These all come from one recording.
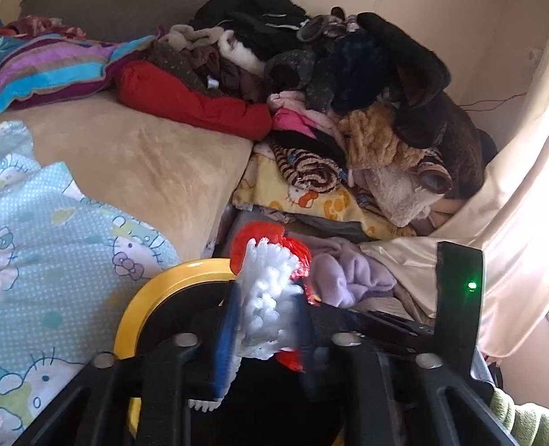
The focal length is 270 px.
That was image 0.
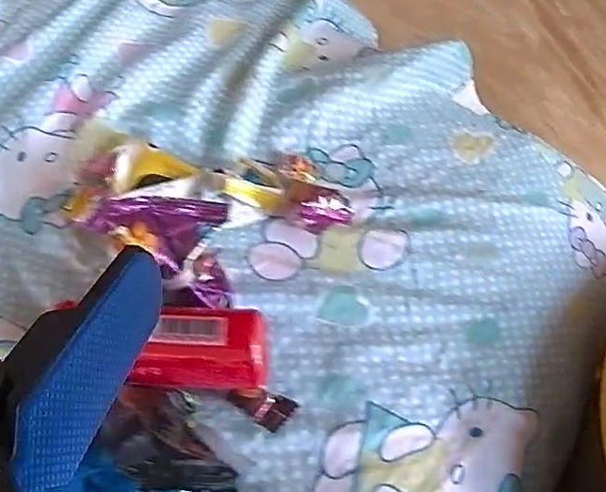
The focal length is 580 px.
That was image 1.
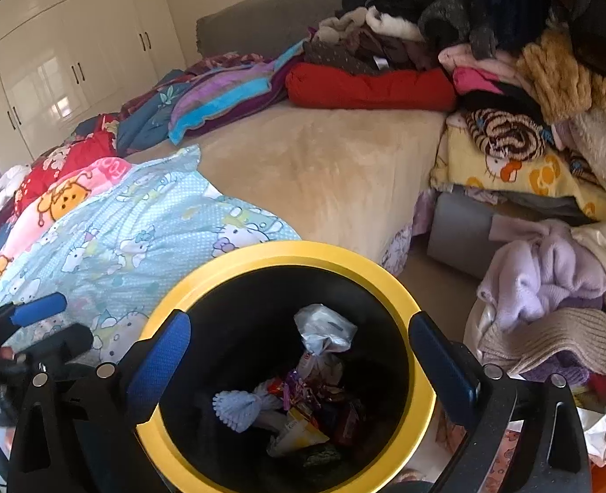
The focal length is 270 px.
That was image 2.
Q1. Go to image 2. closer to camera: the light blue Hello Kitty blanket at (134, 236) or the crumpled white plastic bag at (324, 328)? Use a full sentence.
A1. The nearer to the camera, of the light blue Hello Kitty blanket at (134, 236) and the crumpled white plastic bag at (324, 328), is the crumpled white plastic bag.

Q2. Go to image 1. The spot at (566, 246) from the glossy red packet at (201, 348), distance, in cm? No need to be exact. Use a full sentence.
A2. Between the spot at (566, 246) and the glossy red packet at (201, 348), the distance is 25 cm.

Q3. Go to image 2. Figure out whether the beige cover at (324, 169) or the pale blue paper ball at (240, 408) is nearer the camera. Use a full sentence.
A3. In the comparison between the pale blue paper ball at (240, 408) and the beige cover at (324, 169), the closer to the camera is the pale blue paper ball.

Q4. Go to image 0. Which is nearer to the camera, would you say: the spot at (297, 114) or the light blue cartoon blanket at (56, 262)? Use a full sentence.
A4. From the camera's viewpoint, the closer of the spot at (297, 114) and the light blue cartoon blanket at (56, 262) is the light blue cartoon blanket at (56, 262).

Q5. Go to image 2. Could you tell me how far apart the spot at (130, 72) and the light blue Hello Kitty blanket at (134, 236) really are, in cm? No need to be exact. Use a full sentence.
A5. Taking depth into account, the spot at (130, 72) and the light blue Hello Kitty blanket at (134, 236) are 277 cm apart.

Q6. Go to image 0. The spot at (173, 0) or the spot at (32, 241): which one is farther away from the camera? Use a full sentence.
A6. Between the spot at (32, 241) and the spot at (173, 0), the one that lies farther from the camera is the spot at (173, 0).

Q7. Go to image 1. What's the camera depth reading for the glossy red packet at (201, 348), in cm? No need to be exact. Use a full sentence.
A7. Judging by eye, the glossy red packet at (201, 348) is 23 cm from the camera.

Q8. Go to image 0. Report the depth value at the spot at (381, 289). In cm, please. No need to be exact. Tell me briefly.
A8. The spot at (381, 289) is at a depth of 63 cm.

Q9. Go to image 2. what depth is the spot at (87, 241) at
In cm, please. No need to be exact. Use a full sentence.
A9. Relative to the camera, the spot at (87, 241) sits at a depth of 43 cm.

